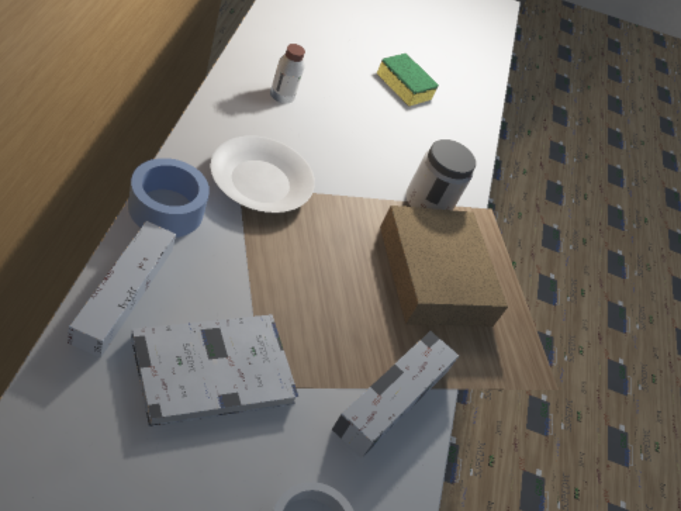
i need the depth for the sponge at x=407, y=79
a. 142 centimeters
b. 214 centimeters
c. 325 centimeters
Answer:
a
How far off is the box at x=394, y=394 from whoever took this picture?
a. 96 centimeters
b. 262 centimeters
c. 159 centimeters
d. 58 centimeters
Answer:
a
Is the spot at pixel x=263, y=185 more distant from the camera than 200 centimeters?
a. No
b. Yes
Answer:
a
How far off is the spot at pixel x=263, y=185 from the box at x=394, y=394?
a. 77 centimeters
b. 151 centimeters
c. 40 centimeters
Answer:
c
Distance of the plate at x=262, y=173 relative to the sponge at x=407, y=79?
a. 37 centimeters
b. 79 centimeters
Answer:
a
